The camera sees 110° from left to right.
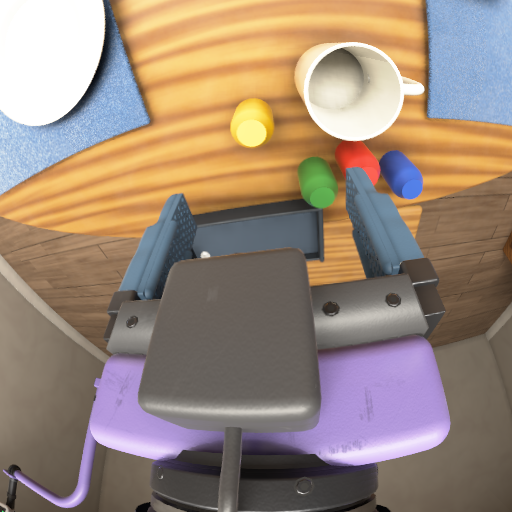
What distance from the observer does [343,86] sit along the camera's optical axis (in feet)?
0.781

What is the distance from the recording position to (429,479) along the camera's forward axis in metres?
1.613

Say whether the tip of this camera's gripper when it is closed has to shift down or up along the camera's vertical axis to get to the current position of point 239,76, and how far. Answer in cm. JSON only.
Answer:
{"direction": "up", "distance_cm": 15.9}

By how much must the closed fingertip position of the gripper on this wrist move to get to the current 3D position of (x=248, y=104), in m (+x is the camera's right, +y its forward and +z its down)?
(-0.013, 0.084, -0.119)

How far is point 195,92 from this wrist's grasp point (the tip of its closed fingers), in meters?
0.194

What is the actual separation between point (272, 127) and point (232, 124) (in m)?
0.039

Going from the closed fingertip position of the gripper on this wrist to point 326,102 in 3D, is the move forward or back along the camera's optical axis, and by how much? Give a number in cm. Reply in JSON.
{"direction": "forward", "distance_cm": 9.9}

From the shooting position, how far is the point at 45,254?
1614 mm

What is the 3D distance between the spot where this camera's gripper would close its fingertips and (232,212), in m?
0.212

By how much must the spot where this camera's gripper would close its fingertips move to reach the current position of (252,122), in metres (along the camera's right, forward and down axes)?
(-0.009, 0.070, -0.089)

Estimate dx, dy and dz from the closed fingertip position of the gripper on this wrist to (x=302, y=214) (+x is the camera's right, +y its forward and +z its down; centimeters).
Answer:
(5.9, 20.8, -2.3)

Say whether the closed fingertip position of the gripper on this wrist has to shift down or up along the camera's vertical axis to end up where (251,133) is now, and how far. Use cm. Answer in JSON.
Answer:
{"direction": "up", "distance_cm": 8.1}

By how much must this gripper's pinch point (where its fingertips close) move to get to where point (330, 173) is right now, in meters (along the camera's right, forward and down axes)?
(0.079, 0.130, -0.060)

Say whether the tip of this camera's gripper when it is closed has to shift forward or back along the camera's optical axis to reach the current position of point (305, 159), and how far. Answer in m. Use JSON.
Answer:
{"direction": "forward", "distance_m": 0.158}

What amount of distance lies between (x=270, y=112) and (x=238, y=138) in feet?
0.164

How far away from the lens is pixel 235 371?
0.129 ft

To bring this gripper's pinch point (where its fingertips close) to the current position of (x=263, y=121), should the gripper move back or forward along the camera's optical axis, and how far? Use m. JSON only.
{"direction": "forward", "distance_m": 0.073}

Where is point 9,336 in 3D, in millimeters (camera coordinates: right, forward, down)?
(-2269, 1622, 741)

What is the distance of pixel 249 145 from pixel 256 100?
0.204ft

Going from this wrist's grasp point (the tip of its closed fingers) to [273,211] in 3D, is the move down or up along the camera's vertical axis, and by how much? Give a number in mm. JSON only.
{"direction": "up", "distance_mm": 24}
